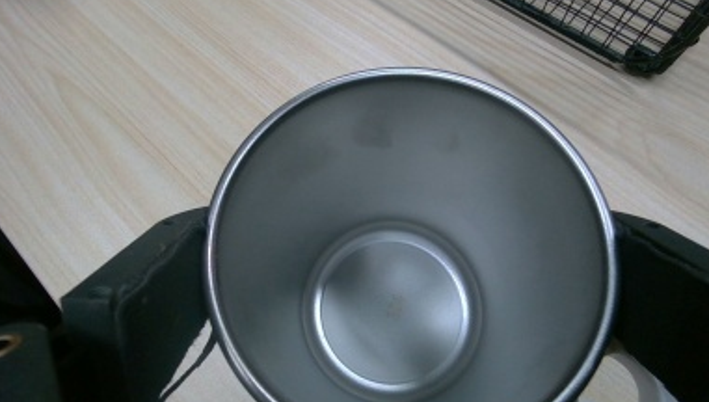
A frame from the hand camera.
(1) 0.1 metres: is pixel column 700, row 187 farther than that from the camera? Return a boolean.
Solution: True
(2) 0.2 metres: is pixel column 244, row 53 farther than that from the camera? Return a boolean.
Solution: True
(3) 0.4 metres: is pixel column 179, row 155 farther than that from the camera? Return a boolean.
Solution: False
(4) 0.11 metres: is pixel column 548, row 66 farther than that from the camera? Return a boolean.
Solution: True
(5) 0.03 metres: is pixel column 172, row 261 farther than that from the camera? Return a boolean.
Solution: True
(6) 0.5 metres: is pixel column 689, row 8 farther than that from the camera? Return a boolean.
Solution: False
